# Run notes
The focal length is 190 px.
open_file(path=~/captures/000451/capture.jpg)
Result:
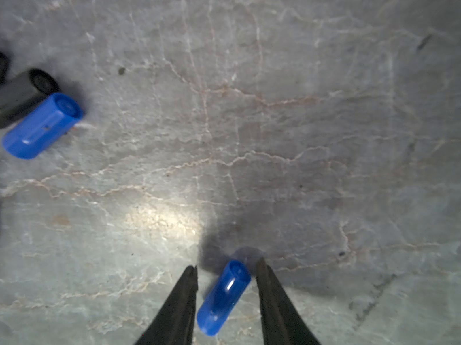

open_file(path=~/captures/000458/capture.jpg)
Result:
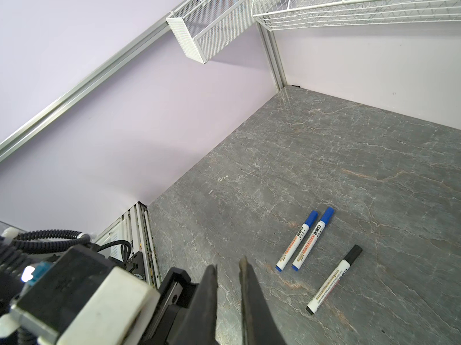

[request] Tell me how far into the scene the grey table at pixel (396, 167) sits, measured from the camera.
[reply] approximately 40.4 centimetres
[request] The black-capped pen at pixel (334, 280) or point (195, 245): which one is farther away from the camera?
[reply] point (195, 245)
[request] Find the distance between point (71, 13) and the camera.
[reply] approximately 43.7 centimetres
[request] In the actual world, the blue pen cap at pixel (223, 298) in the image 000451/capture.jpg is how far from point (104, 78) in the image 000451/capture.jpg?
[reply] approximately 11.1 centimetres
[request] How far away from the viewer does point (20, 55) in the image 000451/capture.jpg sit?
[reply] approximately 8.8 centimetres
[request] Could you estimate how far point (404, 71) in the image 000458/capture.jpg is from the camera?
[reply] approximately 41.1 centimetres
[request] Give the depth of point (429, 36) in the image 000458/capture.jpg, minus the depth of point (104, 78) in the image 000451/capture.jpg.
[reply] 25.8 centimetres
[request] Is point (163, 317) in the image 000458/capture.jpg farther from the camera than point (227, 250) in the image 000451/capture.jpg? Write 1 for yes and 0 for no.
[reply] 1
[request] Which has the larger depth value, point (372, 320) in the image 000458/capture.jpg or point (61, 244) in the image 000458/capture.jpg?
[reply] point (372, 320) in the image 000458/capture.jpg
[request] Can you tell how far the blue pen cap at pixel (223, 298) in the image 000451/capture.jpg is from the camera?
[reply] approximately 9.5 centimetres
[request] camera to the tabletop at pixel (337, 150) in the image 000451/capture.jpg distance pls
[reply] approximately 8.3 centimetres
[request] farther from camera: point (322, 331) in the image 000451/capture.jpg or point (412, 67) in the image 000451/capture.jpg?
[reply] point (322, 331) in the image 000451/capture.jpg
